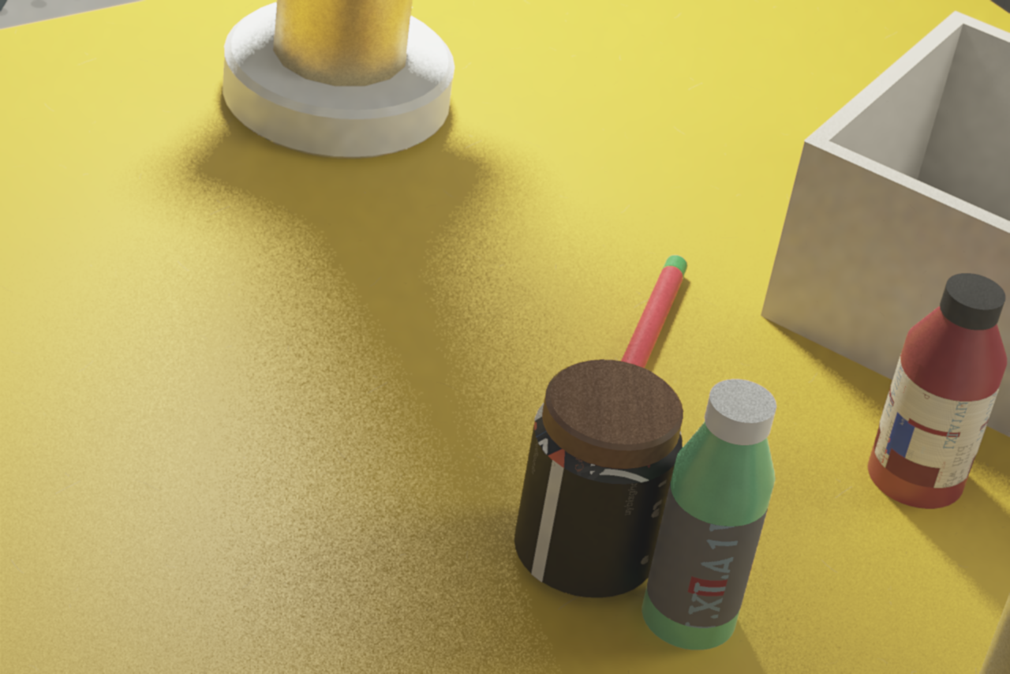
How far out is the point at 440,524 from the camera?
3.484ft

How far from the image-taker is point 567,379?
100.5 centimetres

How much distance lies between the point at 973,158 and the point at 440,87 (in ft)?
1.091

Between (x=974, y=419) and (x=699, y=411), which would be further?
(x=699, y=411)

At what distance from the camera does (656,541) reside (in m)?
1.027

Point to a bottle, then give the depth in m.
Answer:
[941, 396], 1.073 m

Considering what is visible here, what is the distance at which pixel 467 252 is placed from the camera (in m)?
1.246

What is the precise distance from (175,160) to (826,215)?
15.36 inches

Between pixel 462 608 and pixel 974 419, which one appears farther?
pixel 974 419

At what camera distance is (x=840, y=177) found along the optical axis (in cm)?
115.7

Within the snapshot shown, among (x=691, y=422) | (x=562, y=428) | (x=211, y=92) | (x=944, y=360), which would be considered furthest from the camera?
(x=211, y=92)

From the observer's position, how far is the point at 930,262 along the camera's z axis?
1150 millimetres

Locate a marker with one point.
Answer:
[656, 311]

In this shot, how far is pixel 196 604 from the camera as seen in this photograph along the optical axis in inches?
39.31

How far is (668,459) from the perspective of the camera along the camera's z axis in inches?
39.18

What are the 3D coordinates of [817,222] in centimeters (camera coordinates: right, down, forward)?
(17.2, -6.3, 117.9)

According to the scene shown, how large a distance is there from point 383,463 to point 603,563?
5.55 inches

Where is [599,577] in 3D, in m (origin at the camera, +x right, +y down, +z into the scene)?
(0.045, 0.114, 1.018)

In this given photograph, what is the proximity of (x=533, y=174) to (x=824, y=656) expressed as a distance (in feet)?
1.347
